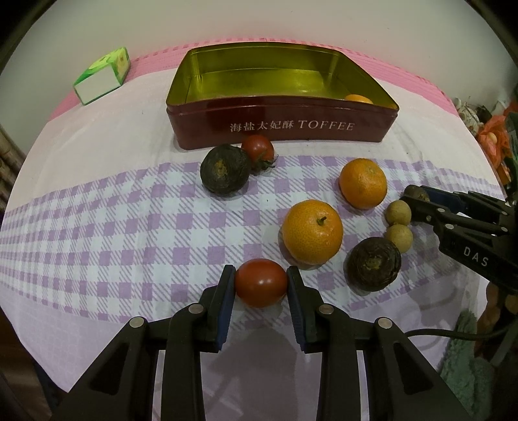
The width across the orange near (311, 230) works out to 3.9 centimeters.
In this photo, of the gold tin tray near (297, 85) and the orange near (311, 230), the one closer to the camera is the orange.
The red tomato near (261, 281) lies at roughly 10.2 centimeters from the camera.
